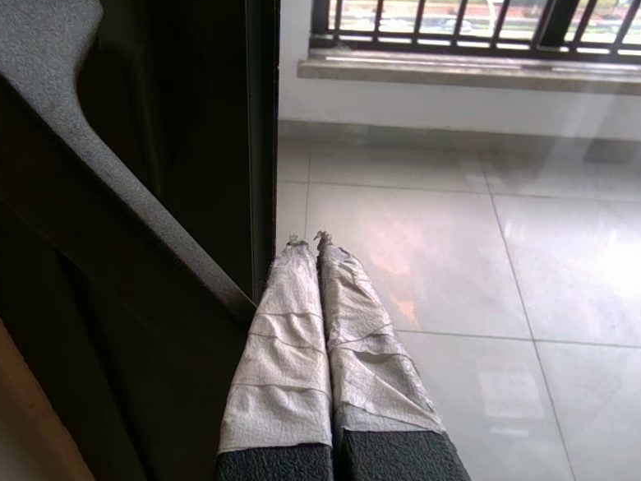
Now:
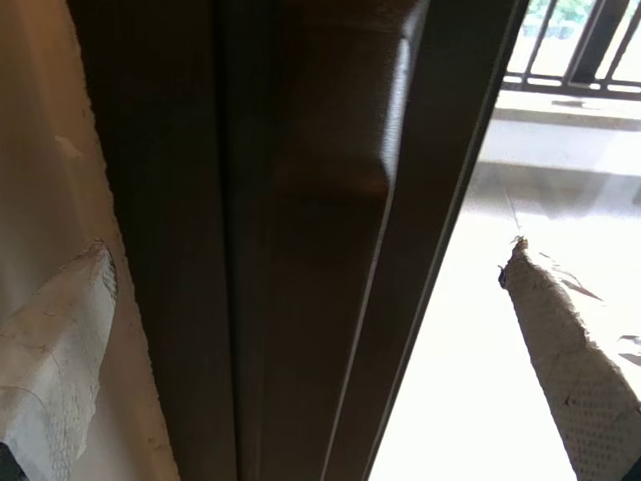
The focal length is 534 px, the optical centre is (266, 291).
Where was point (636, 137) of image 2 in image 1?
[599, 99]
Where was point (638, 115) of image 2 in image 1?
[605, 77]
